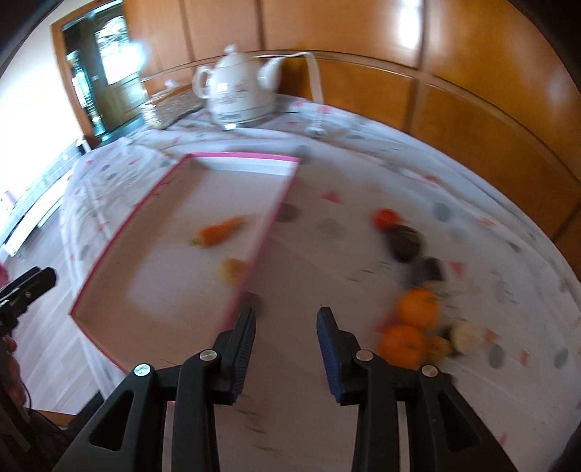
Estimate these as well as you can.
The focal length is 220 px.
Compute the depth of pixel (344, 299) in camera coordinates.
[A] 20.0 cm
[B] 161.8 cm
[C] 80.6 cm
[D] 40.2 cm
A
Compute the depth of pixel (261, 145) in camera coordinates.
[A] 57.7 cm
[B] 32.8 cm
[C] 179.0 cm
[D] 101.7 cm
B
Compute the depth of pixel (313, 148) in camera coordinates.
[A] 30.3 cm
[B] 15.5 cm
A
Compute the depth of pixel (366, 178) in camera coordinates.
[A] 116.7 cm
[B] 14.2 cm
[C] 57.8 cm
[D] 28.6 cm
D
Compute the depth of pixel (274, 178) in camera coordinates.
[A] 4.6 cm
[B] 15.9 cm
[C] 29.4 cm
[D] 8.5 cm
C
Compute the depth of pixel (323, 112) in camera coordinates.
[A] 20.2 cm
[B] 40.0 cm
B
